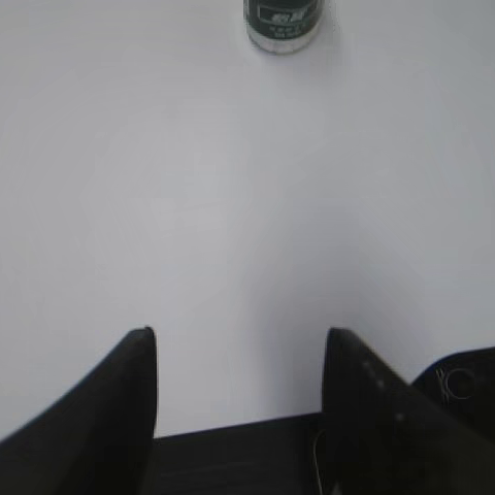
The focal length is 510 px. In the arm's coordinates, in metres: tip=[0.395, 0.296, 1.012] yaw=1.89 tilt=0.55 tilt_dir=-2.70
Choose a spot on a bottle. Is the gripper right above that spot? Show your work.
Bottle: at (281, 26)
Where the gripper would land: (256, 338)
Error right in the picture: about 0.017 m
Error up in the picture: about 0.214 m
Picture right, in the arm's axes = (cos(yaw), sin(yaw)) = (cos(1.89), sin(1.89)) = (-0.314, 0.949)
Picture up, in the arm's axes = (-sin(yaw), cos(yaw)) = (-0.949, -0.314)
Move = error right * picture right + error up * picture up = 0.017 * (-0.314, 0.949) + 0.214 * (-0.949, -0.314) = (-0.208, -0.051) m
Goal = tip + move = (0.395, 0.296) + (-0.208, -0.051) = (0.187, 0.245) m
Distance to move = sqrt((-0.208)^2 + (-0.051)^2) = 0.214 m
Lined up (within 0.02 m)? 0.214 >= 0.02, so no
